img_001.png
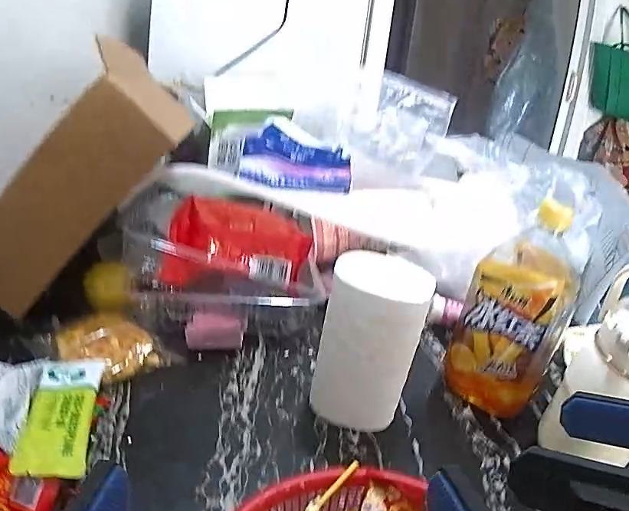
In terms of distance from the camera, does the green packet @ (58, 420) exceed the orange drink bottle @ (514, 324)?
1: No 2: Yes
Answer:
1
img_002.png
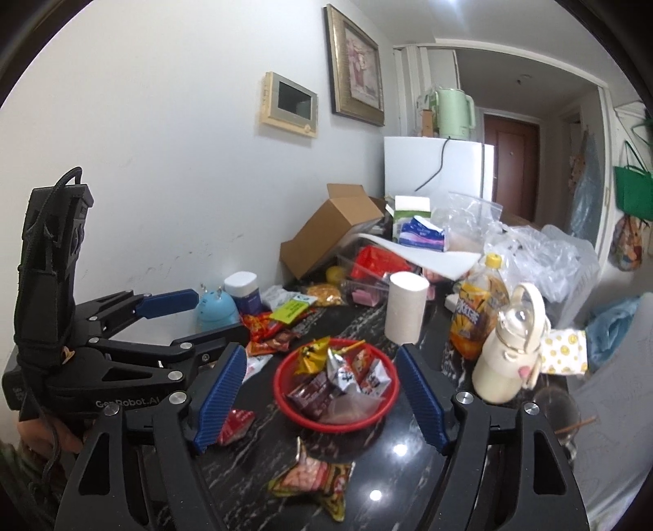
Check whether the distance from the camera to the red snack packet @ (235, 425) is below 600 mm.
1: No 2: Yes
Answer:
2
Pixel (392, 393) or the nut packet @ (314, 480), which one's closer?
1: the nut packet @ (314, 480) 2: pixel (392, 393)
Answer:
1
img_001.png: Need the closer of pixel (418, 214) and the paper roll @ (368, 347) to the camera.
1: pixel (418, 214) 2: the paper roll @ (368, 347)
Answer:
2
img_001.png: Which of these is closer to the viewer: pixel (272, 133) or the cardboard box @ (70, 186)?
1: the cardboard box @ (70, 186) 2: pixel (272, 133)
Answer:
1
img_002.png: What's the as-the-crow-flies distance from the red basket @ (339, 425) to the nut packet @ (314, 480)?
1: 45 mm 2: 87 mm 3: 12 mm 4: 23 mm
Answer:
2
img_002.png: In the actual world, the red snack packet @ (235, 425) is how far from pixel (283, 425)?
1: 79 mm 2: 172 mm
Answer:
1
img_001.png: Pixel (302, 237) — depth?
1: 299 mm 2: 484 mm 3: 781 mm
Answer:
2
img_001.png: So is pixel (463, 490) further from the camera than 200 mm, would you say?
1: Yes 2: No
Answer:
2
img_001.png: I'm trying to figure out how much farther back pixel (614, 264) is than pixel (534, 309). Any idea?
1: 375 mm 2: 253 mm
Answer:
2
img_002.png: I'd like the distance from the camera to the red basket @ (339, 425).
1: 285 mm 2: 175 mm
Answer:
1
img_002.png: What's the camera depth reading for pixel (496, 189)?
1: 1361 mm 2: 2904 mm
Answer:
2
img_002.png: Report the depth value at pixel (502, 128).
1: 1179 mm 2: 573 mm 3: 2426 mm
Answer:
3
